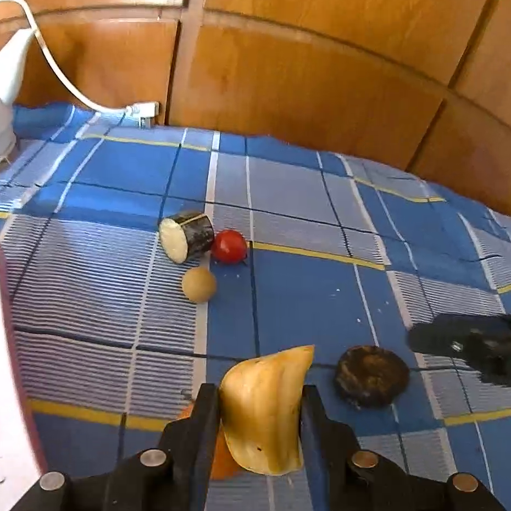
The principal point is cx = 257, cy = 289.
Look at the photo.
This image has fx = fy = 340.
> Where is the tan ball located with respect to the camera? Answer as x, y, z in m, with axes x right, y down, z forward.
(-0.037, -0.014, 0.219)
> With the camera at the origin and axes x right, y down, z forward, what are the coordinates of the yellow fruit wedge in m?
(0.004, 0.032, 0.105)
